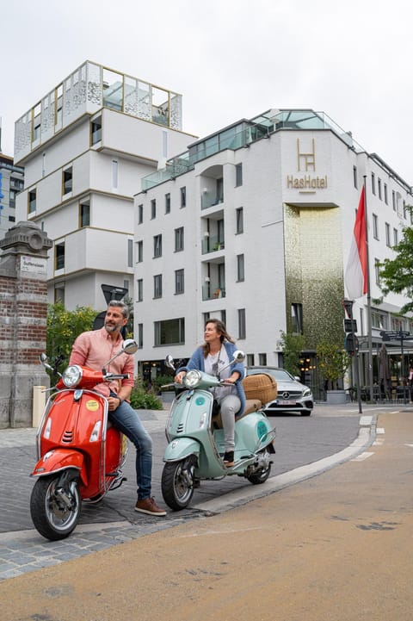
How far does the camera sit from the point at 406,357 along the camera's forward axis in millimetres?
35719

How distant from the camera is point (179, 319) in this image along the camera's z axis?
4134 cm

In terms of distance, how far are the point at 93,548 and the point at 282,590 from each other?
1494 millimetres

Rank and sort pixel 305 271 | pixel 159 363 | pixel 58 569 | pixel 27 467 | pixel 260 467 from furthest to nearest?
pixel 159 363
pixel 305 271
pixel 27 467
pixel 260 467
pixel 58 569

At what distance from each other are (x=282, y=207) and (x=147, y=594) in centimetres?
3336

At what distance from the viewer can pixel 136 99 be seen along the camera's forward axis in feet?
165

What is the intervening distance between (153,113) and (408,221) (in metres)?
22.2

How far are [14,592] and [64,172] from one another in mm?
50869

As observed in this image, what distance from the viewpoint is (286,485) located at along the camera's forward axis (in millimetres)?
6758

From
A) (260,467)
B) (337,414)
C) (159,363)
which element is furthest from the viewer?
(159,363)

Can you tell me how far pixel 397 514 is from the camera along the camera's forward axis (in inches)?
202

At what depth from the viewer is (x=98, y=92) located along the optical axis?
4931cm

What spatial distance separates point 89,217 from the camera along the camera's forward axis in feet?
158

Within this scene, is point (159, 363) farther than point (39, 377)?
Yes

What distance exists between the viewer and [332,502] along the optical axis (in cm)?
567

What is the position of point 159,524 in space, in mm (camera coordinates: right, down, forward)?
(-374, 1703, 4996)

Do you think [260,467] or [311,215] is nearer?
[260,467]

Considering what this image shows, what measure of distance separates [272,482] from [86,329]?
28238 mm

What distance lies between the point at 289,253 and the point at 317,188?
13.3 ft

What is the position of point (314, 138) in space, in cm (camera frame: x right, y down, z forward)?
(616, -981, 3569)

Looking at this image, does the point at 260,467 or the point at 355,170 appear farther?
the point at 355,170

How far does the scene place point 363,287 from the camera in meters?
26.9

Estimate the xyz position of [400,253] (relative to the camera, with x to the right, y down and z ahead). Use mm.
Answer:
(7643, -2237, 24656)
